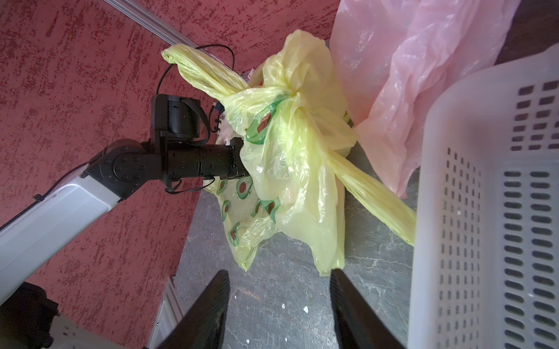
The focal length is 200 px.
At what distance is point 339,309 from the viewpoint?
84mm

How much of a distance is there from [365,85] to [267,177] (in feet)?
0.48

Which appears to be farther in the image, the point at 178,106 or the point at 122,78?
the point at 122,78

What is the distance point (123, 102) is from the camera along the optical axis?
1.831 ft

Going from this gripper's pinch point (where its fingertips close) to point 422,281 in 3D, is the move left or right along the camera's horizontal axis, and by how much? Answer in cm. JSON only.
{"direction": "right", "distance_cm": 10.4}

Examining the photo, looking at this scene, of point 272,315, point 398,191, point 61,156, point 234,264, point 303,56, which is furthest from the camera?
point 61,156

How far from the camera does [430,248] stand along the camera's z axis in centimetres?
14.3

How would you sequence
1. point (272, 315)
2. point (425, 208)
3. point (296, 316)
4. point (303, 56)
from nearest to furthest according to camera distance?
point (425, 208) → point (303, 56) → point (296, 316) → point (272, 315)

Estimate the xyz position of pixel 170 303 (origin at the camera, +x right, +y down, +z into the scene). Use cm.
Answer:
(-34.7, 40.8, 64.5)

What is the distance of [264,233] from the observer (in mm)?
391

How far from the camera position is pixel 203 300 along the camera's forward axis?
2.82 inches

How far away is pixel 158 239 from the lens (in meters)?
0.67

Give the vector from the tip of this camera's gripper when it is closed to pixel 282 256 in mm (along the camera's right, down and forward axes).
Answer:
(11, 99, 274)

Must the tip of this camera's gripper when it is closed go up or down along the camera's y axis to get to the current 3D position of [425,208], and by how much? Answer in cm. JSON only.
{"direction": "up", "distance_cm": 2.4}

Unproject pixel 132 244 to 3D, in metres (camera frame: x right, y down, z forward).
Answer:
(-0.455, 0.218, 0.621)

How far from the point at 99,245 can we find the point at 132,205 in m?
0.13

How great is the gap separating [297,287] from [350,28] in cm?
35.3

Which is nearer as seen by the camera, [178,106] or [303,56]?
[303,56]

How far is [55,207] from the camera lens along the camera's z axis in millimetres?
240

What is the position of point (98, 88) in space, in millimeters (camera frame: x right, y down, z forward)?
(-473, -204, 521)

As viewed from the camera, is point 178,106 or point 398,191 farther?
point 178,106

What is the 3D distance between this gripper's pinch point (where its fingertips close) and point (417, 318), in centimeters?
11.6

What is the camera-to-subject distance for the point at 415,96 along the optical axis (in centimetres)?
16.4

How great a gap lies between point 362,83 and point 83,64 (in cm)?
66.7

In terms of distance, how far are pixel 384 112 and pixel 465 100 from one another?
5.7 centimetres

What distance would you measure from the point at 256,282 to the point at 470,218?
35.6 centimetres

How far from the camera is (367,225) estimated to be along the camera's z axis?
0.28 m
